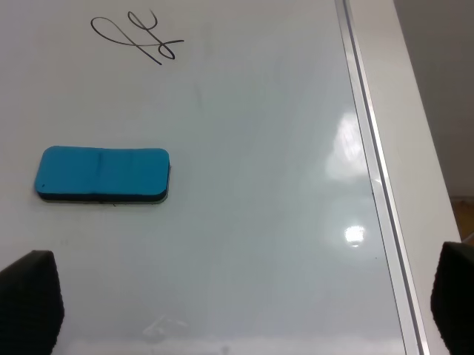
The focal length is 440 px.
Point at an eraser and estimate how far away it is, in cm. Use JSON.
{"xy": [102, 174], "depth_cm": 37.7}
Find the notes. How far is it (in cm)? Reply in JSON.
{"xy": [138, 38], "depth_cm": 50.8}
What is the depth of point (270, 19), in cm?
54.5
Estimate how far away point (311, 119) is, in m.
0.459
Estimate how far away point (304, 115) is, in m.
0.461
